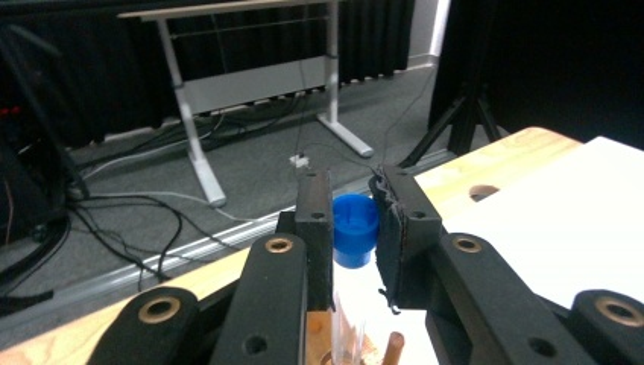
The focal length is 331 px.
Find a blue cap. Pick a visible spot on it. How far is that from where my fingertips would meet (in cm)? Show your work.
Where the fingertips would meet: at (349, 204), depth ≈ 11.4 cm
Blue cap: at (358, 237), depth ≈ 9.0 cm
Ahead = object depth - fingertip depth = 9.0 - 11.4 = -2.4 cm
Right of the fingertips ≈ 0.0 cm
Down from the fingertips ≈ 0.7 cm
Total distance = √(ahead² + right² + down²) = √((-2.4)² + 0.0² + 0.7²) = 2.5 cm
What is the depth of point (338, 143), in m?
1.73
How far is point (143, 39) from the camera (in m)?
1.64
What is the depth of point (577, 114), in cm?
97.0
